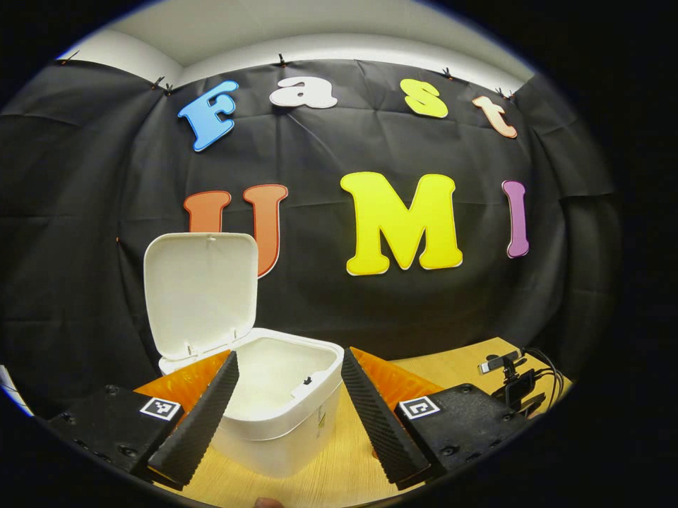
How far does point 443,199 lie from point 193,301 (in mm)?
660

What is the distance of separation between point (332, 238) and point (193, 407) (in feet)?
1.718

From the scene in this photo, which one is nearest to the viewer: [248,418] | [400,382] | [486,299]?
[400,382]

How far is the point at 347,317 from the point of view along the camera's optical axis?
0.577m

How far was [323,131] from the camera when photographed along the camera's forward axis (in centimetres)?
58.0

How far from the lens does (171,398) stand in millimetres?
59

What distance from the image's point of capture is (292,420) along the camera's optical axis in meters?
0.158

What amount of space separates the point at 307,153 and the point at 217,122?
1.164ft

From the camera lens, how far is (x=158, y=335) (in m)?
0.181

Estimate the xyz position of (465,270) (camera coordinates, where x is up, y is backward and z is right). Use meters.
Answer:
(-0.053, -0.607, 0.388)

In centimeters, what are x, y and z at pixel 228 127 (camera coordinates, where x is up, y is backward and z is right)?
(47.3, -55.6, -33.0)

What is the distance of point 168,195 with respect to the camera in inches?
20.28

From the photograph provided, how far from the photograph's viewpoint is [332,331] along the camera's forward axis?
576 millimetres

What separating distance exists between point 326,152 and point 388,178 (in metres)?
0.191

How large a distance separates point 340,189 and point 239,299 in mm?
407

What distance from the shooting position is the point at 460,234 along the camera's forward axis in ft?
1.986

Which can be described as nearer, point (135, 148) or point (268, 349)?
point (268, 349)

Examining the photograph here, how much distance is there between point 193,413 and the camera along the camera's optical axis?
0.053m

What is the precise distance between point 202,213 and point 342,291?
17.84 inches

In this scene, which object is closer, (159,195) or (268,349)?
(268,349)

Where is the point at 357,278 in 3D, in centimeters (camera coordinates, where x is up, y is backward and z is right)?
(-7.0, -57.3, 4.9)

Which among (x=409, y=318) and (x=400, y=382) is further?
(x=409, y=318)

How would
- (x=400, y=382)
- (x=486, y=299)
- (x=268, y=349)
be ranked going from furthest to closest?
(x=486, y=299) → (x=268, y=349) → (x=400, y=382)
